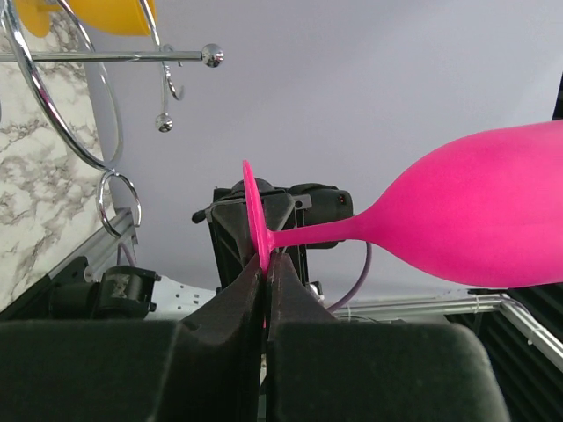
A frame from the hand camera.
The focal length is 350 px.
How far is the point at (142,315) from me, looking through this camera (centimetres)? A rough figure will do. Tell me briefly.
The camera is separated from the point at (142,315) by 48 centimetres.
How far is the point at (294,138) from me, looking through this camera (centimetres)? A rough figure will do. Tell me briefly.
The camera is separated from the point at (294,138) by 74 centimetres.
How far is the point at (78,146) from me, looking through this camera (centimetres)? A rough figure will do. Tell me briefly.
The camera is separated from the point at (78,146) by 17 centimetres.
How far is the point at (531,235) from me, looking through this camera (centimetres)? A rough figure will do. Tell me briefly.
The camera is separated from the point at (531,235) by 14 centimetres.
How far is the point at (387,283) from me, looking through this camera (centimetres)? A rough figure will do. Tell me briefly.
The camera is separated from the point at (387,283) by 88 centimetres.
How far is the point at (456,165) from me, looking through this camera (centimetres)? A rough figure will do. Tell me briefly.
The camera is separated from the point at (456,165) by 16 centimetres.
